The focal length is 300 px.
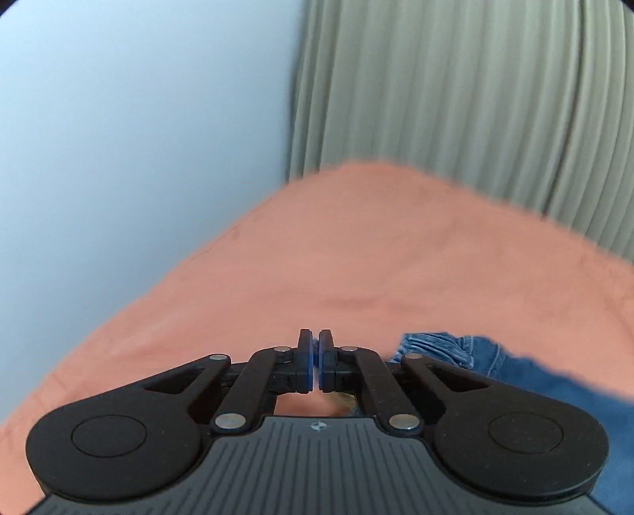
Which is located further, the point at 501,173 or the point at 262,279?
the point at 501,173

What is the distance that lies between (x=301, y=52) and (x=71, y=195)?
117.5 cm

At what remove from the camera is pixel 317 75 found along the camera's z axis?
1.178 meters

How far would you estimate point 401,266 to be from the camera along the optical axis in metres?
0.388

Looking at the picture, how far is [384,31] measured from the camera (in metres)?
0.951

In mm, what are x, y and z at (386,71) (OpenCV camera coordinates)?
(295, -857, 1056)

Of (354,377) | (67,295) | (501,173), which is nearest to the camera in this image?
(354,377)

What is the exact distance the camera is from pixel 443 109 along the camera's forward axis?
105.1 centimetres

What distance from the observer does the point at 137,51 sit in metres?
0.498

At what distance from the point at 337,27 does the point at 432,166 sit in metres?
0.776

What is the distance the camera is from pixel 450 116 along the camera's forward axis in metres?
1.054

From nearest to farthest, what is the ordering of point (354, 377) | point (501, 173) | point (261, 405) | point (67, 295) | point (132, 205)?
1. point (261, 405)
2. point (354, 377)
3. point (67, 295)
4. point (132, 205)
5. point (501, 173)

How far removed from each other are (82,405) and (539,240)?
793mm

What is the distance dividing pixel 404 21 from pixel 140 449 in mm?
1429

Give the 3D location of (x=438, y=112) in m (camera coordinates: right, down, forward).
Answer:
(0.509, -0.676, 1.069)

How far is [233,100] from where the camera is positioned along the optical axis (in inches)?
36.06

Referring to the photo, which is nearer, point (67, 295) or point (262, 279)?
point (262, 279)

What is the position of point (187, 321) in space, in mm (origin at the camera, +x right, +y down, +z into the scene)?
(-117, 45, 249)

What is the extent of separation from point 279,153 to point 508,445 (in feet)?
4.700

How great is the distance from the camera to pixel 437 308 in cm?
33.4

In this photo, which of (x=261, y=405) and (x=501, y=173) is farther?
(x=501, y=173)

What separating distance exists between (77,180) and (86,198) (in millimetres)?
59

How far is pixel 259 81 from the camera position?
3.276ft
